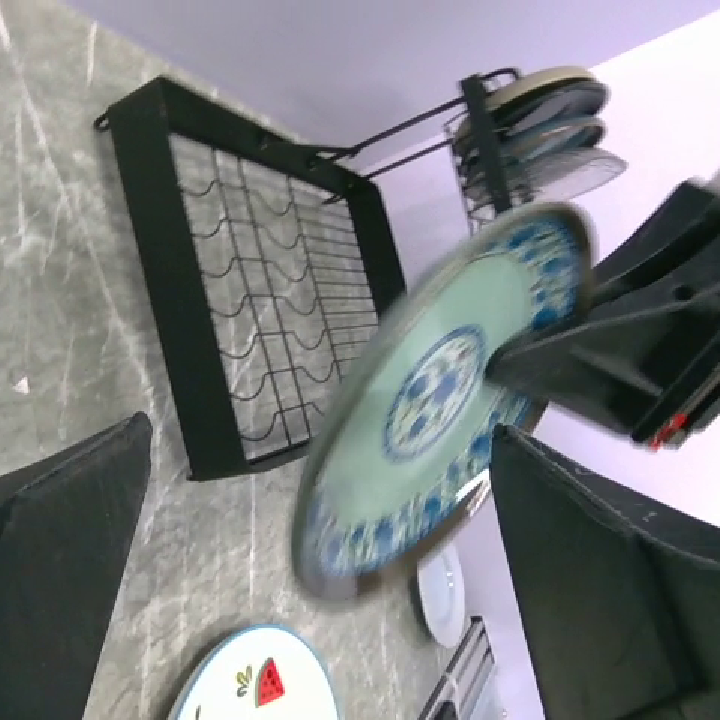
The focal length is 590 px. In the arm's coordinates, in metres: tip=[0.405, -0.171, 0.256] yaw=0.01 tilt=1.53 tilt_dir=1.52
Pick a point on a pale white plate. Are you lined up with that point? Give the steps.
Pale white plate: at (263, 674)
Where the gripper would land if lowered straight down: (319, 433)
Error right in the image ≈ 0.275 m (measured in the arm's xy plane; from this camera angle, the point appears left of the landing spot)
Error up in the image ≈ -0.009 m
Image right, in the arm's axes = (cos(yaw), sin(yaw)) = (cos(0.01), sin(0.01)) = (1.000, 0.010)
Image up, in the arm's axes = (-sin(yaw), cos(yaw)) = (-0.010, 1.000)
Move = error right × image right + error up × image up = 0.275 × (1.000, 0.010) + (-0.009) × (-0.010, 1.000) = (0.275, -0.006) m
Target = tip + move = (0.405, -0.171) + (0.275, -0.006) = (0.680, -0.177) m
Length of the move = √(0.275² + (-0.006)²) = 0.275 m
Lined up (within 0.02 m)? 0.275 ≥ 0.02, so no
